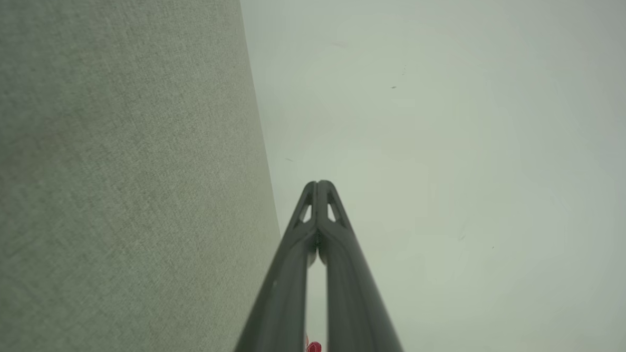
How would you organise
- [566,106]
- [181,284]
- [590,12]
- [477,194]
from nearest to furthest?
[181,284]
[590,12]
[566,106]
[477,194]

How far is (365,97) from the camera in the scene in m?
0.54

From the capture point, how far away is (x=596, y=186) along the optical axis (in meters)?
0.52

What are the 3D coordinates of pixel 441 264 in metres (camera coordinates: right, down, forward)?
(0.342, 0.235, 0.662)

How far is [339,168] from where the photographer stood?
615 millimetres

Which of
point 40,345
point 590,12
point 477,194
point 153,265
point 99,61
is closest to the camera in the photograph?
point 40,345

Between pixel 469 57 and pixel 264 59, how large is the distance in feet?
1.28

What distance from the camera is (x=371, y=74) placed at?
517 millimetres

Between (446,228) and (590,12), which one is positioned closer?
(590,12)

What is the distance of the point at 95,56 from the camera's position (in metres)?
0.14

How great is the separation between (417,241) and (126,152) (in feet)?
2.12

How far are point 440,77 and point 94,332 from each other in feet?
1.94

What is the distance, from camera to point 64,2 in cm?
12.3

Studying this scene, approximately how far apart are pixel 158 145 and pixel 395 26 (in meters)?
0.47

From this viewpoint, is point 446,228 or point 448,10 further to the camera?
point 446,228

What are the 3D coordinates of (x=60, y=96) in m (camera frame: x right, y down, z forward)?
(-0.127, -0.040, 0.123)

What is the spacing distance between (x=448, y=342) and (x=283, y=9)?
3.320ft

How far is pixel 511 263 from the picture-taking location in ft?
2.08

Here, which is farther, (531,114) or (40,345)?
(531,114)

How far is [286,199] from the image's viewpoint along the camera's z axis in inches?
26.74

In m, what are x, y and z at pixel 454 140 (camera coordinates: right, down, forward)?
(0.300, -0.074, 0.533)

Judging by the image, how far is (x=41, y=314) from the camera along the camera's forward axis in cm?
11.3

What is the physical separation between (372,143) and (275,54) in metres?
0.28
